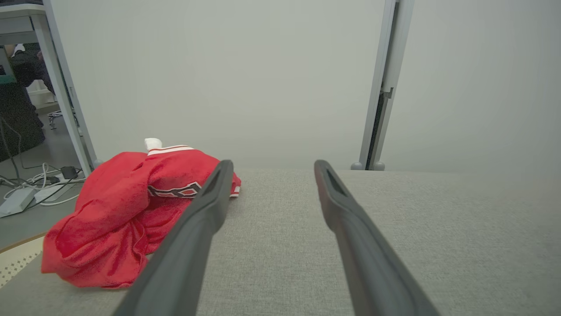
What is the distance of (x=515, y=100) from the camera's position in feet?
2.157

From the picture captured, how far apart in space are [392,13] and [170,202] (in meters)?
0.719

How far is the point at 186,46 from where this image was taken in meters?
0.629

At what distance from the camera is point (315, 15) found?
595mm

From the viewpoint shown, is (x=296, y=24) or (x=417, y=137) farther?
(x=417, y=137)

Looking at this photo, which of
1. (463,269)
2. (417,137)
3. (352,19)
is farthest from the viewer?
(417,137)

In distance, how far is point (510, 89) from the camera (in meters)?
0.646

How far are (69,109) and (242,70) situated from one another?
2.444ft

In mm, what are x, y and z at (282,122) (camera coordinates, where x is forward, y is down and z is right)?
(717, -98, 7)

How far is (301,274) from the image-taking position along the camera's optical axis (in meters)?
0.232

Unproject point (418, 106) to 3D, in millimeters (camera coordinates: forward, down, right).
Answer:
(690, -147, 450)

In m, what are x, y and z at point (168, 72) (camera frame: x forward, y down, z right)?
(0.658, -0.247, -0.343)

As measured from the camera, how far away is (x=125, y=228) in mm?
238

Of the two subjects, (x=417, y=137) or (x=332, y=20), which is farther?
(x=417, y=137)

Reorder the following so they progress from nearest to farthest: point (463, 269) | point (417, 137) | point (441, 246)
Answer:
point (463, 269) < point (441, 246) < point (417, 137)

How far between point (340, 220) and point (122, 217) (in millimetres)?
251

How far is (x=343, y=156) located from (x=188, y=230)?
0.740m

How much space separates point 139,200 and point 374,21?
0.699m

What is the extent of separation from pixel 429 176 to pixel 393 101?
336 mm

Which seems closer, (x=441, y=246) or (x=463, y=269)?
(x=463, y=269)

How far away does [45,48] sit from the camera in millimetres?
725

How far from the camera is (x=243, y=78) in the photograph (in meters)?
0.665

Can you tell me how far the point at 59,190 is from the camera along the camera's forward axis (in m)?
1.021
